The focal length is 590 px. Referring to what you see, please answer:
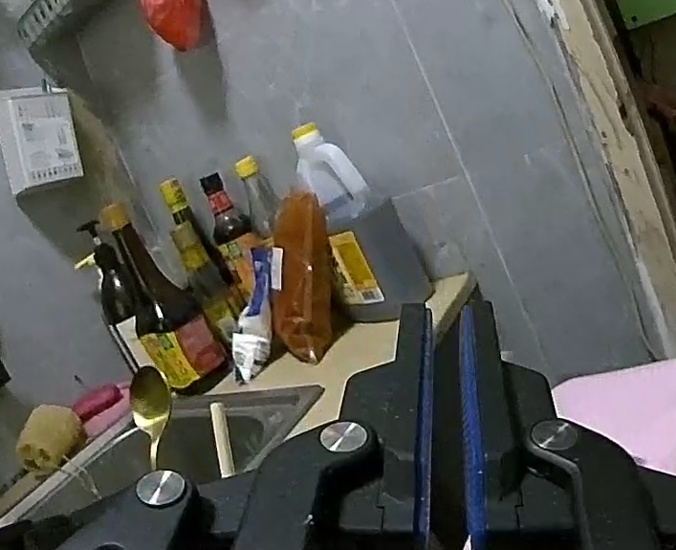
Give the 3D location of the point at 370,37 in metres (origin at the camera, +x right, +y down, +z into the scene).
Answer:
(0.035, -0.284, 0.667)

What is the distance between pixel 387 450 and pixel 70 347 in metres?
0.884

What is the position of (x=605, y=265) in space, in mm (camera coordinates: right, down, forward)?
(317, -4, 654)

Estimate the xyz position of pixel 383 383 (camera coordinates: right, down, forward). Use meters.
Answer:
(0.007, 0.018, 0.096)

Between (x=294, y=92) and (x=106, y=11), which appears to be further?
(x=106, y=11)

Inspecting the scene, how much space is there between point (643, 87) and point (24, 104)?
152.8 cm

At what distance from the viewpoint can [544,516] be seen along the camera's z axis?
0.230 feet

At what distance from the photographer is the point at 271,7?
0.714 meters

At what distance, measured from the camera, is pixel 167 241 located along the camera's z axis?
978mm

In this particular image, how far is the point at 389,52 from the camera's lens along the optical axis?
2.179 ft

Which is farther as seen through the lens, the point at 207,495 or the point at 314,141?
the point at 314,141

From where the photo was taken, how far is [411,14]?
630mm

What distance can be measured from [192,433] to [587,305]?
0.520 metres

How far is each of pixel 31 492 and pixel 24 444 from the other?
6.4 cm

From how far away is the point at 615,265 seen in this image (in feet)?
2.127

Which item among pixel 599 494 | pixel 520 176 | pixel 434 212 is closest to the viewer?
pixel 599 494

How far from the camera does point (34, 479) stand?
69.1 centimetres

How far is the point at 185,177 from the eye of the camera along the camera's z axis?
91.9 cm

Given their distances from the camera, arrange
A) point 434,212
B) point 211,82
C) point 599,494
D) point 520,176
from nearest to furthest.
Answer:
1. point 599,494
2. point 520,176
3. point 434,212
4. point 211,82

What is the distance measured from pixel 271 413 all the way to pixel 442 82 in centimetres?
41.9

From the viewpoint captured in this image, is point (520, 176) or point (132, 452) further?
point (132, 452)

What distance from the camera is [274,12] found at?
715mm

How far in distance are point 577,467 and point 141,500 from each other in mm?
58
